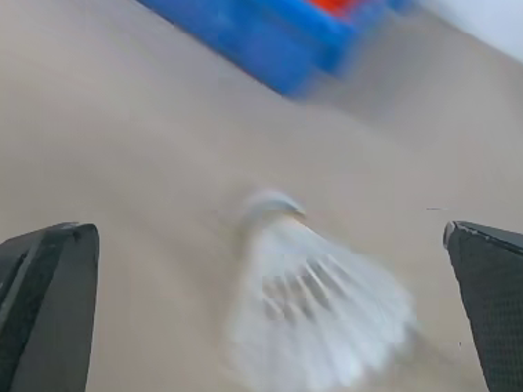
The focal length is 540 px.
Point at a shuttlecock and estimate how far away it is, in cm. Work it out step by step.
Location: (320, 319)
Endpoints: (242, 273), (378, 373)
Size in the image = sqrt((378 - 242)**2 + (373 - 273)**2) = 169 px
Physical size ~ 6.7 cm
Distance = focal length * physical size / size in the image = 540 * 6.7 / 169 = 21.4 cm
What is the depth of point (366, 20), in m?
0.318
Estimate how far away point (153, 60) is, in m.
0.315
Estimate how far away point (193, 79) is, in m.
0.316
